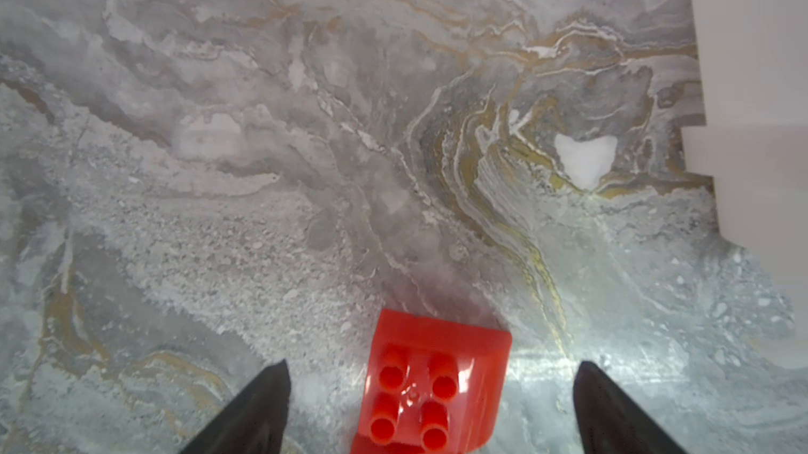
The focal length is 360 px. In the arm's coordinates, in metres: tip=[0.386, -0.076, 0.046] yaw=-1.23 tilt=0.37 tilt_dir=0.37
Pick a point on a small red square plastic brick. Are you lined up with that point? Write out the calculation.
Small red square plastic brick: at (437, 365)
Going straight down, the gripper lands at: (428, 344)
Error right in the picture ≈ 0.003 m
Error up in the picture ≈ -0.004 m
Picture right, in the arm's axes = (cos(yaw), sin(yaw)) = (cos(-1.23), sin(-1.23)) = (0.334, -0.942)
Picture up, in the arm's axes = (-sin(yaw), cos(yaw)) = (0.942, 0.334)
Move = error right × picture right + error up × picture up = 0.003 × (0.334, -0.942) + (-0.004) × (0.942, 0.334) = (-0.003, -0.004) m
Target = tip + move = (0.386, -0.076) + (-0.003, -0.004) = (0.383, -0.080) m
Distance to move = √((-0.003)² + (-0.004)²) = 0.005 m
Lined up (within 0.02 m)? 0.005 < 0.02, so yes
